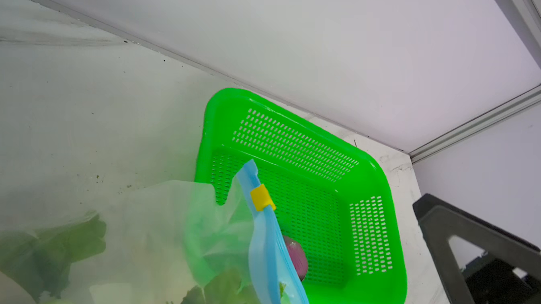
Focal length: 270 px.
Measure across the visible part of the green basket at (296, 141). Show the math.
Actual span ≈ 41.0 cm
Edges: (214, 95), (406, 297)
Apparent span = sqrt((406 - 214)^2 + (297 - 95)^2) = 279 px
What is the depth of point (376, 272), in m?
0.482
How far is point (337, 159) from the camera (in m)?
0.506
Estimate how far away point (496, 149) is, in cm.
73.2
